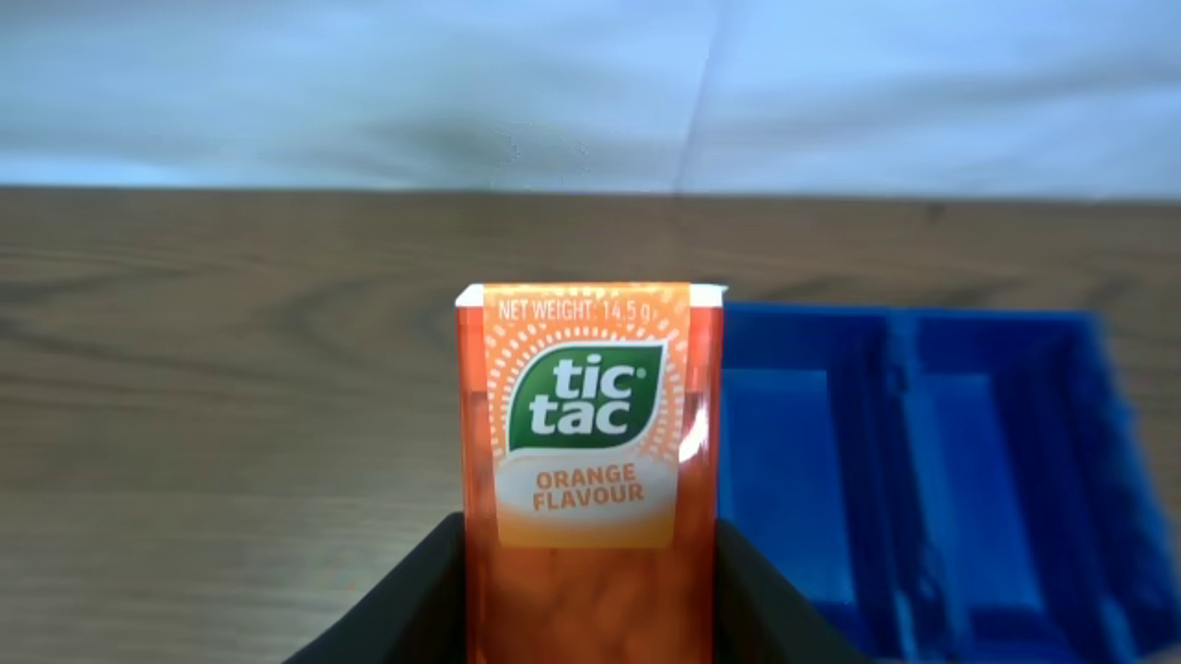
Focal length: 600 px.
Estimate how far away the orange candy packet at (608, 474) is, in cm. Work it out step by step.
Actual span ≈ 3.4 cm
Endpoints: (464, 474), (715, 474)
Apparent span = 715 - 464 = 251 px
Depth = focal length · actual span / apparent span = 600 · 3.4 / 251 = 8.1 cm
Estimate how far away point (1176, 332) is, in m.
0.387
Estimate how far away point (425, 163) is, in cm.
38.8
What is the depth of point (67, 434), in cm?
35.3
